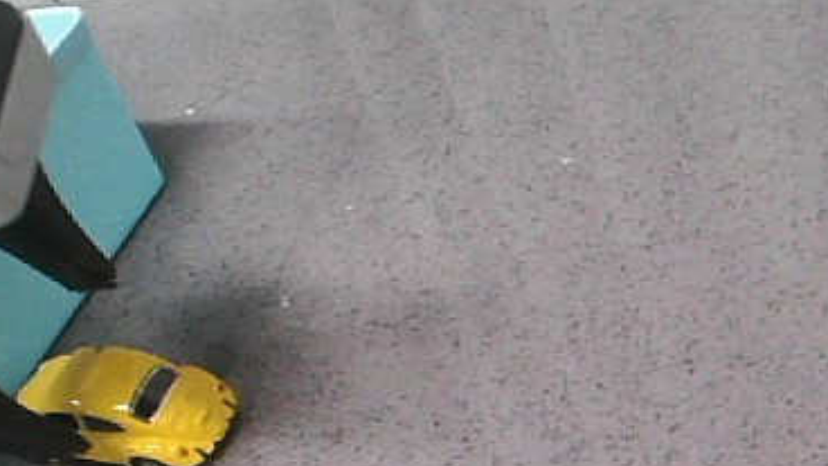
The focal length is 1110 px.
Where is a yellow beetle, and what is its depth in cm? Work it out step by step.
Position in the image: (151, 415)
Endpoints: (112, 464), (139, 353)
Size in the image = sqrt((139 - 112)^2 + (464 - 353)^2) = 114 px
Real size: about 4.6 cm
Distance from the camera = focal length * real size / size in the image = 1110 * 4.6 / 114 = 44.8 cm
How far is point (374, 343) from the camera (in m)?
0.481
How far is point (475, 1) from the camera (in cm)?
65.1
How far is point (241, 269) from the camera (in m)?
0.539
